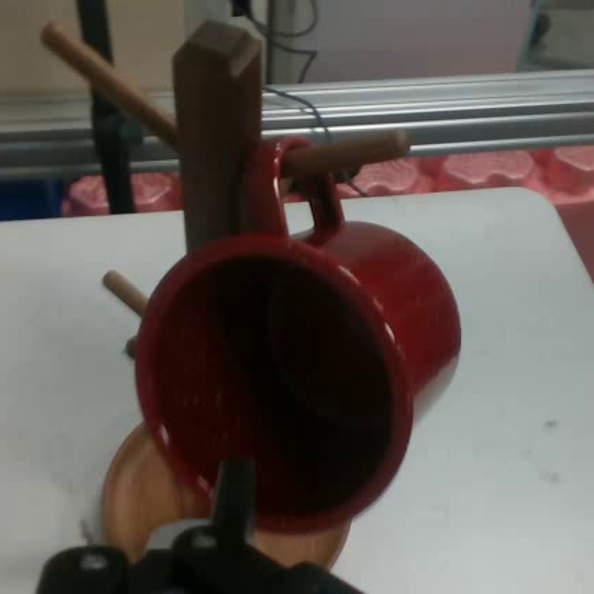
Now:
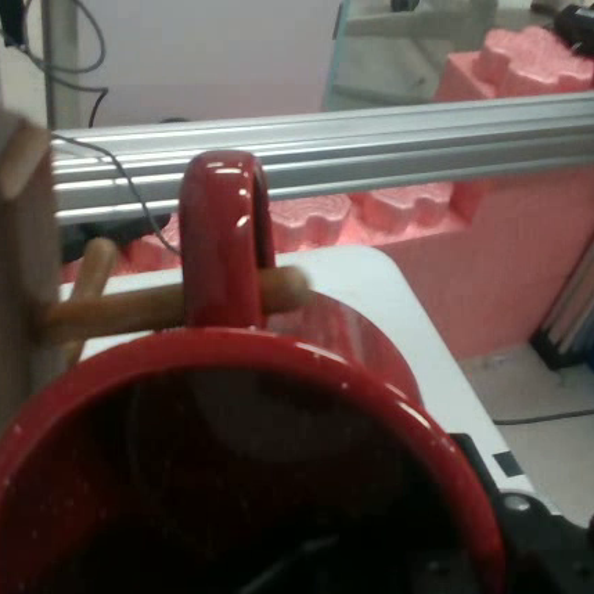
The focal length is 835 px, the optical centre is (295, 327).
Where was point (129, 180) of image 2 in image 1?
[325, 129]
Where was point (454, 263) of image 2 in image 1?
out of view
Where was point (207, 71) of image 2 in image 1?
[407, 36]
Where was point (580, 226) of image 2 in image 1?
out of view
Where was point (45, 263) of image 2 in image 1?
[251, 126]
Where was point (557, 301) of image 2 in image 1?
out of view
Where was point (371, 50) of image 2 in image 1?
[584, 21]
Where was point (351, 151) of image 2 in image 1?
[531, 109]
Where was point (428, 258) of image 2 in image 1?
out of view
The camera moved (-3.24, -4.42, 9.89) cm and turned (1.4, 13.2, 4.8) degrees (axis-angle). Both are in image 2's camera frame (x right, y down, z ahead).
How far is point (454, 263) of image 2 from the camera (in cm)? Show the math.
Match in image 1: out of view, so can't triangulate
Estimated depth ≈ 111.0 cm
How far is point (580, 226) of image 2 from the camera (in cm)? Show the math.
Match in image 1: out of view, so can't triangulate
Estimated depth ≈ 116.8 cm
